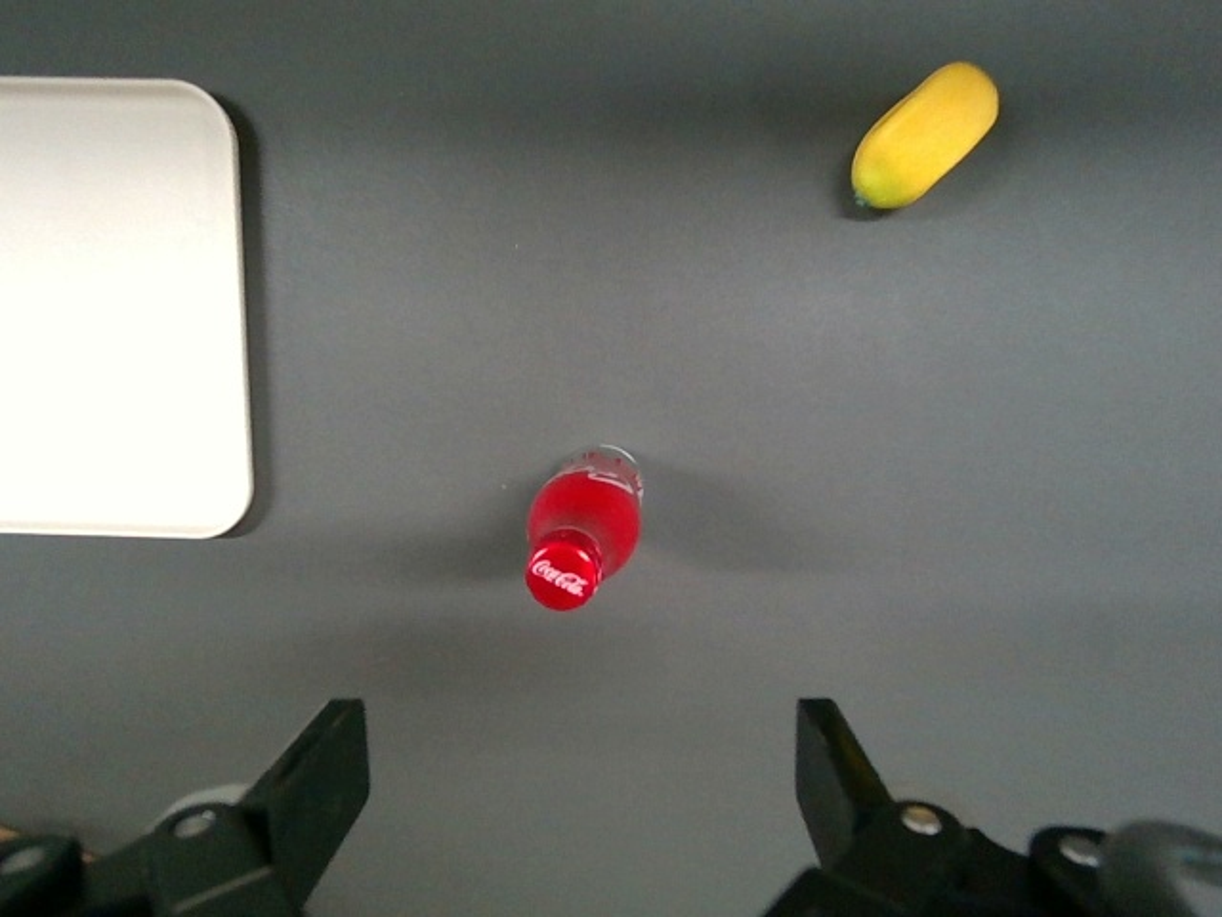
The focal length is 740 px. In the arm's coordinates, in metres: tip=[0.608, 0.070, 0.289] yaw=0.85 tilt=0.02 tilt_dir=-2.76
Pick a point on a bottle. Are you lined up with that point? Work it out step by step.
Bottle: pixel (583, 520)
Going straight down, the gripper lands at: (602, 565)
Gap right in the picture ≈ -0.008 m
Gap up in the picture ≈ 0.013 m
Picture right, in the arm's axes = (cos(yaw), sin(yaw)) = (cos(0.85), sin(0.85)) = (0.660, 0.751)
Picture up, in the arm's axes = (-sin(yaw), cos(yaw)) = (-0.751, 0.660)
Move = gap right * picture right + gap up * picture up = -0.008 * (0.660, 0.751) + 0.013 * (-0.751, 0.660) = (-0.015, 0.003) m
Target = tip + move = (0.608, 0.070) + (-0.015, 0.003) = (0.593, 0.073) m
Length of the move = sqrt((-0.015)^2 + 0.003^2) = 0.015 m
Lined up (within 0.02 m)? 0.015 < 0.02, so yes
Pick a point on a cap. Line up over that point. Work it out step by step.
Cap: pixel (566, 562)
Going straight down, the gripper lands at: (602, 565)
Gap right in the picture ≈ -0.013 m
Gap up in the picture ≈ 0.004 m
Picture right, in the arm's axes = (cos(yaw), sin(yaw)) = (cos(0.85), sin(0.85)) = (0.660, 0.751)
Picture up, in the arm's axes = (-sin(yaw), cos(yaw)) = (-0.751, 0.660)
Move = gap right * picture right + gap up * picture up = -0.013 * (0.660, 0.751) + 0.004 * (-0.751, 0.660) = (-0.012, -0.007) m
Target = tip + move = (0.608, 0.070) + (-0.012, -0.007) = (0.596, 0.063) m
Length of the move = sqrt((-0.012)^2 + (-0.007)^2) = 0.014 m
Lined up before moving (within 0.02 m)? 0.014 < 0.02, so yes
